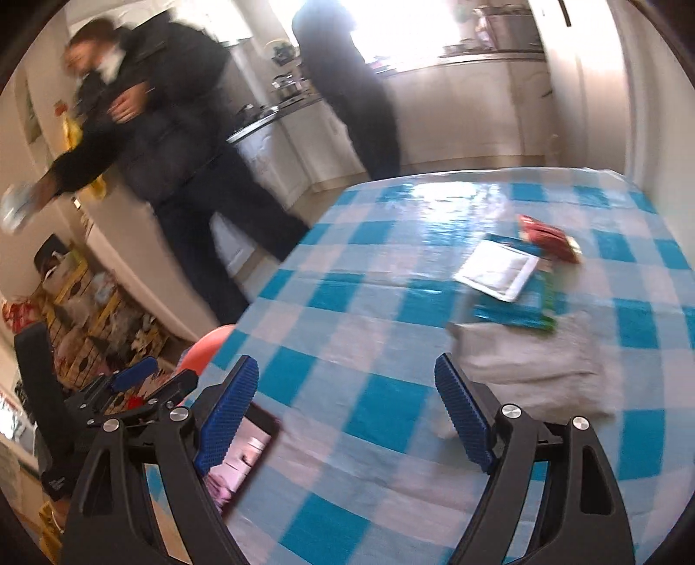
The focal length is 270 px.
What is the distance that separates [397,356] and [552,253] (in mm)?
190

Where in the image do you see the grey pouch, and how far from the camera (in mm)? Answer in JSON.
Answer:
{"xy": [534, 369], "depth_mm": 148}

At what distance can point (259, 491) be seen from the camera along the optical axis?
0.546 ft

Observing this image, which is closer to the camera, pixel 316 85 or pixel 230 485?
pixel 230 485

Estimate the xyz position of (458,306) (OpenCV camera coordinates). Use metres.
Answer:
(0.101, 0.016, 0.233)

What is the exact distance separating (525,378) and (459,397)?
0.334 feet

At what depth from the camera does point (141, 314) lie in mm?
1115

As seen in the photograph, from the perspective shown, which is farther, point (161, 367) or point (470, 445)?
point (161, 367)

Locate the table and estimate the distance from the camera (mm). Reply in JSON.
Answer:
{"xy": [369, 304], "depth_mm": 276}

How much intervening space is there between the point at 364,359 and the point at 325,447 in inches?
3.30

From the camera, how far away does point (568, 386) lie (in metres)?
0.13

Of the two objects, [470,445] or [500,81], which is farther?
[500,81]

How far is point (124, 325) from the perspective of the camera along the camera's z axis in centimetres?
102.4

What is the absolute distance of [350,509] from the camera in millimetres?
140

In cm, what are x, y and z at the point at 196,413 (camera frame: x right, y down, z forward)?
(-5.1, 4.1, 7.2)

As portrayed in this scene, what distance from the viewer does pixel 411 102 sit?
132.8cm

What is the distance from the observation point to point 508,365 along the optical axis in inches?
6.20

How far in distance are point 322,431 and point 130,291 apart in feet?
4.57

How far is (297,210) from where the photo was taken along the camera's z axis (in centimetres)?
197.2
